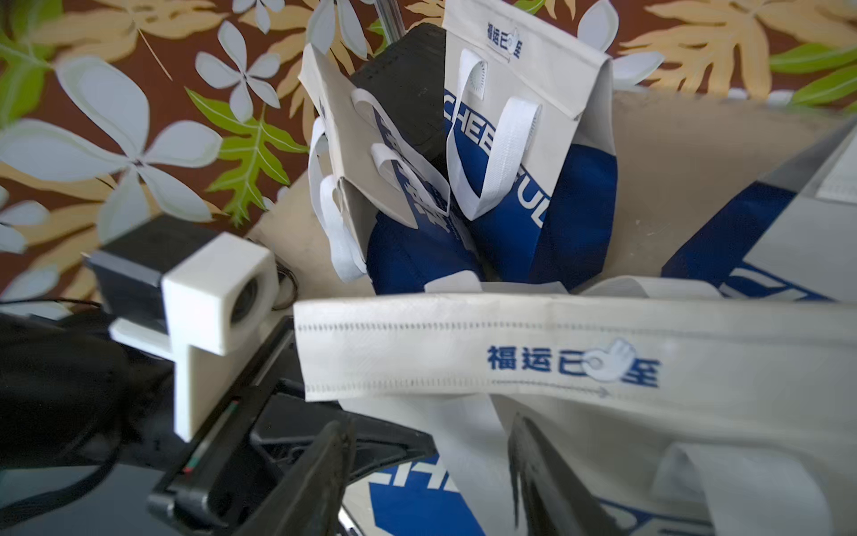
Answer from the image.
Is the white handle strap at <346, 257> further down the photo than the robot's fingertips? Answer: no
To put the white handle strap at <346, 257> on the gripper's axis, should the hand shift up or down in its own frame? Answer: down
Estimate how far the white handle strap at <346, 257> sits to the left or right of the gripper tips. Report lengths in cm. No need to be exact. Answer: 8 to the left
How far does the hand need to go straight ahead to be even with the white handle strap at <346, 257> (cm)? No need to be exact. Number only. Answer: 19
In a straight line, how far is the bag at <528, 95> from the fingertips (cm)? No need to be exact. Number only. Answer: 22
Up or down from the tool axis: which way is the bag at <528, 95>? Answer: up
